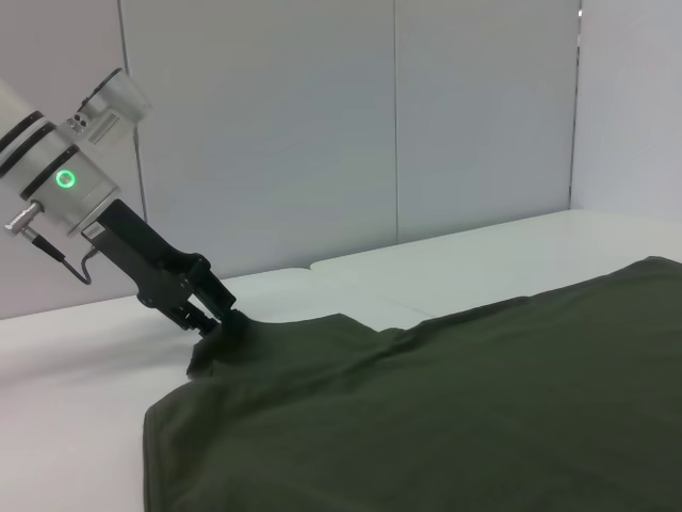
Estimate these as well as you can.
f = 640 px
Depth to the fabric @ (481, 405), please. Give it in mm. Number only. 468
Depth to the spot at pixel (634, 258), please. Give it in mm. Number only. 860
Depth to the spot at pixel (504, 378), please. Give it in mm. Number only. 514
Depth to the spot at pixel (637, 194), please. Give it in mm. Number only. 1108
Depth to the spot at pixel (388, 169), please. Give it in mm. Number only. 987
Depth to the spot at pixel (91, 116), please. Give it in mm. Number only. 578
